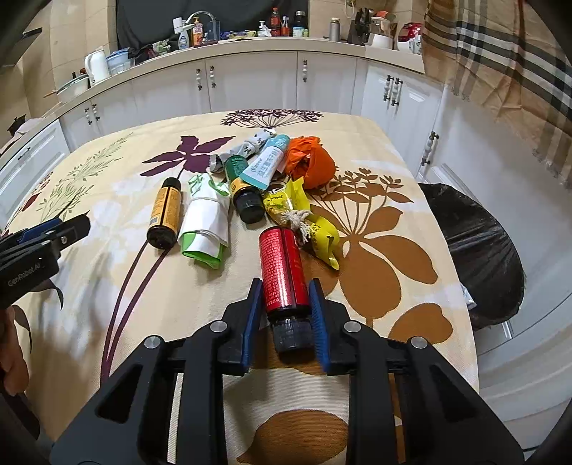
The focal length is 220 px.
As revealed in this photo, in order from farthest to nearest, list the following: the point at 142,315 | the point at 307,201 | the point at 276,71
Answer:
1. the point at 276,71
2. the point at 307,201
3. the point at 142,315

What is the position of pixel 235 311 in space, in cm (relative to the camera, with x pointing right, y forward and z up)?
(-2.2, 9.0, -3.5)

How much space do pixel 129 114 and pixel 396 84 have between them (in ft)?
4.314

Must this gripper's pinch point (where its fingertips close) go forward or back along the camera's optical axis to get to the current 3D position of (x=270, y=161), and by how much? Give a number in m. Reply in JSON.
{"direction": "forward", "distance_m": 0.055}

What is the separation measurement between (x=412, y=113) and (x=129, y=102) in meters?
1.343

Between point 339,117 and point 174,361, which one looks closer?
point 174,361

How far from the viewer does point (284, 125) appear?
30.6 cm

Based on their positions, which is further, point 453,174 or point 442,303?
point 453,174

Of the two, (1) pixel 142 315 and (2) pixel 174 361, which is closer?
(2) pixel 174 361

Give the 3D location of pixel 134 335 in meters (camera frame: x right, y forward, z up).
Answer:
(-0.096, 0.103, -0.066)

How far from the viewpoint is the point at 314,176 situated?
177 millimetres

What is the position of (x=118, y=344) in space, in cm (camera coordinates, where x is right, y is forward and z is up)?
(-10.9, 9.6, -7.4)

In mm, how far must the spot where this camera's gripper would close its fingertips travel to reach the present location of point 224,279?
42

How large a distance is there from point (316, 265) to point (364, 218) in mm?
61

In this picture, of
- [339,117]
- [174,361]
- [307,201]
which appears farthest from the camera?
[339,117]

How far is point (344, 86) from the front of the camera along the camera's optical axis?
91.0 cm

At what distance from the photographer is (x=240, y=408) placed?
82mm

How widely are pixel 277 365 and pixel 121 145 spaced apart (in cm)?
44.0

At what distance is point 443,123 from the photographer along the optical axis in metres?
0.454

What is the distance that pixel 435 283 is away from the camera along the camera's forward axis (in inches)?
5.00

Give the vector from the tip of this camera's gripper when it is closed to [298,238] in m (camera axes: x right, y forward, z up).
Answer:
(0.006, 0.013, 0.032)

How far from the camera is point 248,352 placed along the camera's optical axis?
6.9 centimetres

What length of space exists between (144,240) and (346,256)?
15.9 cm

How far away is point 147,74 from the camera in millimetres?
730

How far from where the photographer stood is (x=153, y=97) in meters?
0.835

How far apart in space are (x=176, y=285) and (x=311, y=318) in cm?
9.0

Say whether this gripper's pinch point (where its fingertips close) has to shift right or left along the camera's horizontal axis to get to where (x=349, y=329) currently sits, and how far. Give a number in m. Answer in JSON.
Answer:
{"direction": "right", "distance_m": 0.022}
